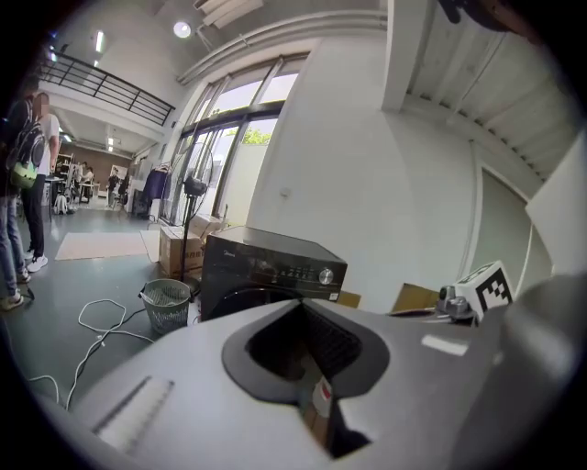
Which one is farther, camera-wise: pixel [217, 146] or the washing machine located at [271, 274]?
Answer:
pixel [217, 146]
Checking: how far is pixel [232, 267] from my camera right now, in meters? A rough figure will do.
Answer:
0.48
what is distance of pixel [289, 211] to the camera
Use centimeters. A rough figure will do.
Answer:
134
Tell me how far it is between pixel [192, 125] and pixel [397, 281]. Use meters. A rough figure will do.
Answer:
5.00
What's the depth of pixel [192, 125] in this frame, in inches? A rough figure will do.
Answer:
98
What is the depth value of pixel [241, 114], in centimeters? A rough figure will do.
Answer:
188
